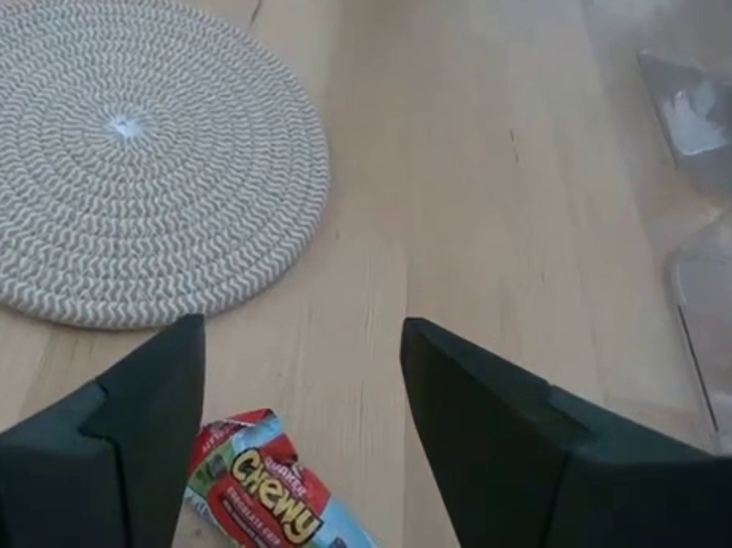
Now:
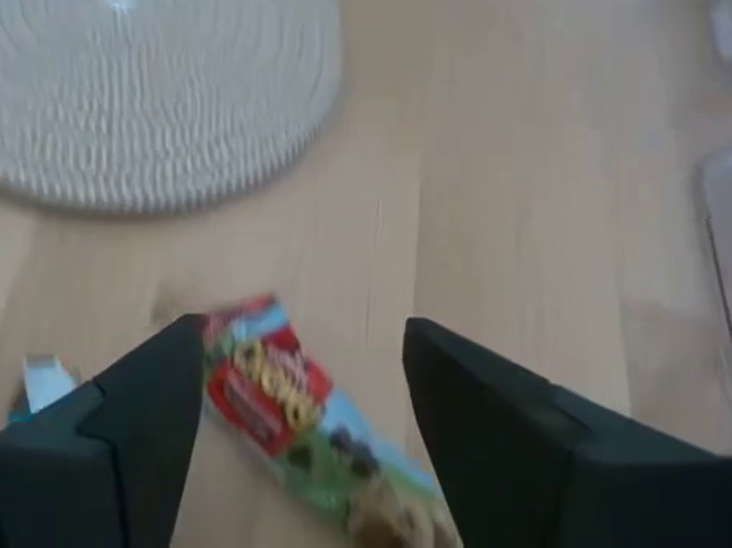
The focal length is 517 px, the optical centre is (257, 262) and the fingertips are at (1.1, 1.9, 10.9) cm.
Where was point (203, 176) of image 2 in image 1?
[203, 288]
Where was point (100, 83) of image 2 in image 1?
[108, 207]
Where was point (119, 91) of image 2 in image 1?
[125, 213]
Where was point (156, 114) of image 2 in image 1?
[159, 234]
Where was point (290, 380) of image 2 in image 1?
[287, 492]
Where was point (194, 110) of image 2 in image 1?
[194, 227]
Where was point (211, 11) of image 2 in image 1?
[209, 134]
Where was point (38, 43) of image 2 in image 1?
[53, 172]
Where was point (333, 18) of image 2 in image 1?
[321, 132]
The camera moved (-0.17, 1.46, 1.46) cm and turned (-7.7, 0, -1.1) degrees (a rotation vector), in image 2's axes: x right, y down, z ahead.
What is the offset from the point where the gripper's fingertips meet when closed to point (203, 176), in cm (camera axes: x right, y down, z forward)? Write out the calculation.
Match in image 1: (203, 288)
Lens distortion: small
Corrected for the turn = (203, 288) rotated by (7.7, 0, 1.1) degrees = (203, 217)
Disparity in y = 217 - 176 = 41 px
Pixels from centre = 217 - 262 = -45 px
Depth = (focal length * move down - pixels from centre * move ahead) / disparity = (517 * 1.46 - (-45) * 1.46) / 41 = (754.82 - (-65.7)) / 41 = 820.52 / 41 = 20.0 cm
Right of the camera = (x - centre x) * depth / focal length = (203 - 257) * 20.0 / 517 = -2.1 cm
Down from the camera = (y - centre y) * depth / focal length = (176 - 262) * 20.0 / 517 = -3.3 cm
From the fingertips = (right, down, depth) - fingertips = (-2.1, -3.3, 20.0) - (1.1, 1.9, 10.9) = (-3.2, -5.2, 9.1) cm
Between the fingers? no
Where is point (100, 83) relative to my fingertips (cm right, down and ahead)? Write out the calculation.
Match in image 1: (108, 207)
Lens distortion: small
Corrected for the turn = (108, 207) rotated by (7.7, 0, 1.1) degrees = (106, 132)
Disparity in y = 132 - 83 = 49 px
Pixels from centre = 132 - 262 = -130 px
Depth = (focal length * move down - pixels from centre * move ahead) / disparity = (517 * 1.46 - (-130) * 1.46) / 49 = (754.82 - (-189.8)) / 49 = 944.62 / 49 = 19.3 cm
Right of the camera = (x - centre x) * depth / focal length = (100 - 257) * 19.3 / 517 = -5.9 cm
Down from the camera = (y - centre y) * depth / focal length = (83 - 262) * 19.3 / 517 = -6.7 cm
From the fingertips = (right, down, depth) - fingertips = (-5.9, -6.7, 19.3) - (1.1, 1.9, 10.9) = (-7.0, -8.6, 8.4) cm
Between the fingers? no
